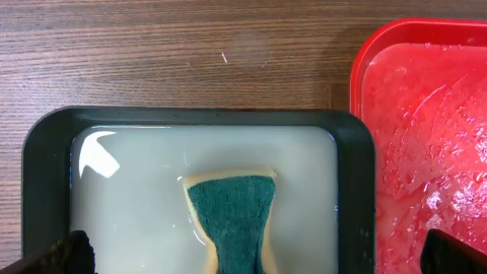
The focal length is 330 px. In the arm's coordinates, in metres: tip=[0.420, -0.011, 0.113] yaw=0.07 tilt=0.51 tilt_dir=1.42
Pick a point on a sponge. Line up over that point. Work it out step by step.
Sponge: at (229, 195)
Where the gripper would land: (237, 198)
Error right in the picture ≈ -0.005 m
Error up in the picture ≈ 0.001 m
Picture right, in the arm's axes = (cos(yaw), sin(yaw)) = (cos(0.07), sin(0.07)) = (0.998, 0.070)
Picture up, in the arm's axes = (-sin(yaw), cos(yaw)) = (-0.070, 0.998)
Move = error right × picture right + error up × picture up = -0.005 × (0.998, 0.070) + 0.001 × (-0.070, 0.998) = (-0.005, 0.001) m
New position = tip + move = (0.420, -0.011) + (-0.005, 0.001) = (0.415, -0.010) m
Length of the move = √((-0.005)² + 0.001²) = 0.005 m
Lined up before the move (within 0.02 m)? 0.005 < 0.02, so yes
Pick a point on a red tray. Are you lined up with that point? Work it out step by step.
Red tray: at (466, 85)
Where the gripper would land: (237, 198)
Error right in the picture ≈ 0.168 m
Error up in the picture ≈ 0.073 m
Picture right, in the arm's axes = (cos(yaw), sin(yaw)) = (cos(0.07), sin(0.07)) = (0.998, 0.070)
Picture up, in the arm's axes = (-sin(yaw), cos(yaw)) = (-0.070, 0.998)
Move = error right × picture right + error up × picture up = 0.168 × (0.998, 0.070) + 0.073 × (-0.070, 0.998) = (0.163, 0.085) m
New position = tip + move = (0.420, -0.011) + (0.163, 0.085) = (0.583, 0.074) m
Length of the move = √(0.163² + 0.085²) = 0.184 m
Lined up (within 0.02 m)? 0.184 ≥ 0.02, so no
